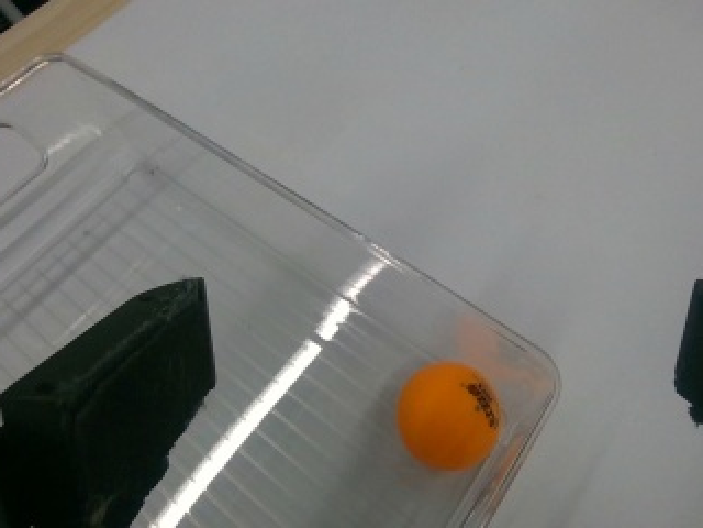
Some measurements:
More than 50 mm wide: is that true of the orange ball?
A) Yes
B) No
B
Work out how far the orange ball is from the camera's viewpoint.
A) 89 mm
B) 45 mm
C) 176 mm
C
